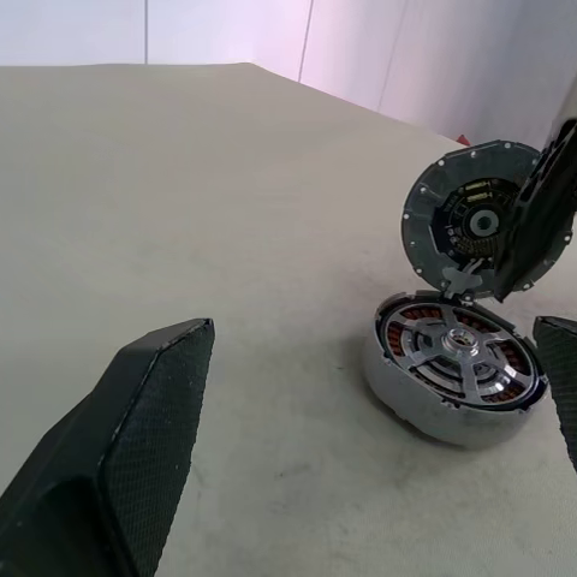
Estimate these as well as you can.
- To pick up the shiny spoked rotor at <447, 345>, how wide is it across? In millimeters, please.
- ~81 millimeters
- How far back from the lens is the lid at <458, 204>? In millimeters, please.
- ~254 millimeters
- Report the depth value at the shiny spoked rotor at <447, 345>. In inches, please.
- ~9.7 inches
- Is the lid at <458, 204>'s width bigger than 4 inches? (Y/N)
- N
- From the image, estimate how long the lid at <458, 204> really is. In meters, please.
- ~0.083 meters
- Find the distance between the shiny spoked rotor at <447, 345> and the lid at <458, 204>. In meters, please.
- ~0.075 meters
